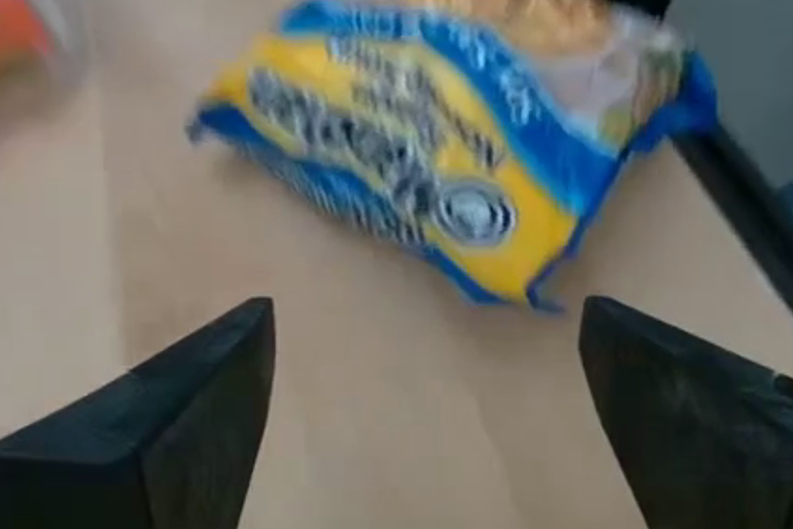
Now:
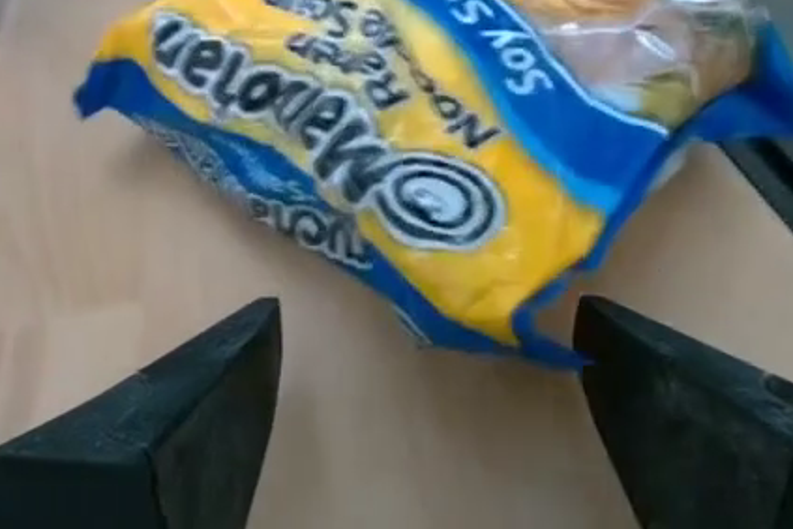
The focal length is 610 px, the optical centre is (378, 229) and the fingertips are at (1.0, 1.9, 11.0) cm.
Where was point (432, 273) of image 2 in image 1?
[473, 262]
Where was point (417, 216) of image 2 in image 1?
[461, 224]
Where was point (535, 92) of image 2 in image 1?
[529, 124]
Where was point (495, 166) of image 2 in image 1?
[507, 183]
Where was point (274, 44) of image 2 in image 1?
[341, 92]
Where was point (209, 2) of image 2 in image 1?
[288, 59]
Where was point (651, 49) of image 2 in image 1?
[608, 82]
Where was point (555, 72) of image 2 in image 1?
[542, 106]
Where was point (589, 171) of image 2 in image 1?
[568, 185]
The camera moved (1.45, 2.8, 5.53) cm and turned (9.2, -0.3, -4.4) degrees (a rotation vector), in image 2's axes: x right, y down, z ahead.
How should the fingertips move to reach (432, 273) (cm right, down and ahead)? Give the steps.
Same point in image 1: (473, 262)
Lens distortion: small
Corrected for the turn = (473, 262) rotated by (-9.2, 0.3, 4.4) degrees = (472, 370)
Disparity in y = 370 - 273 = 97 px
Pixels from centre = 370 - 229 = 141 px
Depth = (focal length × move down - pixels from centre × move ahead) / disparity = (610 × 2.8 - 141 × 5.53) / 97 = (1708 - 779.73) / 97 = 928.27 / 97 = 9.6 cm
Right of the camera = (x - centre x) × depth / focal length = (432 - 378) × 9.6 / 610 = 0.8 cm
Down from the camera = (y - centre y) × depth / focal length = (273 - 229) × 9.6 / 610 = 0.7 cm
Offset = (right, down, depth) - fingertips = (0.8, 0.7, 9.6) - (1.0, 1.9, 11.0) = (-0.2, -1.2, -1.4) cm
Between the fingers? maybe
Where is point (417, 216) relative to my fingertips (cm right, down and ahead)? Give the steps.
Same point in image 1: (461, 224)
Lens distortion: small
Corrected for the turn = (461, 224) rotated by (-9.2, 0.3, 4.4) degrees = (462, 329)
Disparity in y = 329 - 216 = 113 px
Pixels from centre = 329 - 229 = 100 px
Depth = (focal length × move down - pixels from centre × move ahead) / disparity = (610 × 2.8 - 100 × 5.53) / 113 = (1708 - 553) / 113 = 1155 / 113 = 10.2 cm
Right of the camera = (x - centre x) × depth / focal length = (417 - 378) × 10.2 / 610 = 0.7 cm
Down from the camera = (y - centre y) × depth / focal length = (216 - 229) × 10.2 / 610 = -0.2 cm
Offset = (right, down, depth) - fingertips = (0.7, -0.2, 10.2) - (1.0, 1.9, 11.0) = (-0.3, -2.1, -0.8) cm
Between the fingers? no
